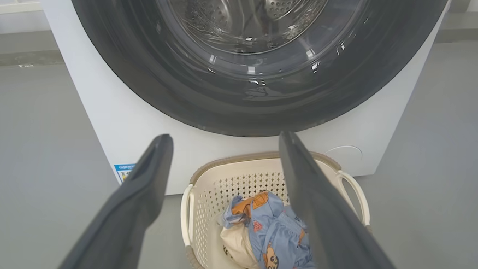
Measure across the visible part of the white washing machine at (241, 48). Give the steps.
Real size ≈ 57.1 cm
Endpoints: (59, 48), (429, 48)
Size in pixels = 429 − 59 = 370 px
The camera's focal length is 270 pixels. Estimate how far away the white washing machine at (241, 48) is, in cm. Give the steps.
Depth = focal length × real size ÷ size in pixels = 270 × 57.1 ÷ 370 = 41.7 cm
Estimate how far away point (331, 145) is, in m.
0.546
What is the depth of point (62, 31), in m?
0.371
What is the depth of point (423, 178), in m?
0.622
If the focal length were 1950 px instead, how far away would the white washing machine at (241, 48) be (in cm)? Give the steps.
Depth = focal length × real size ÷ size in pixels = 1950 × 57.1 ÷ 370 = 300.9 cm
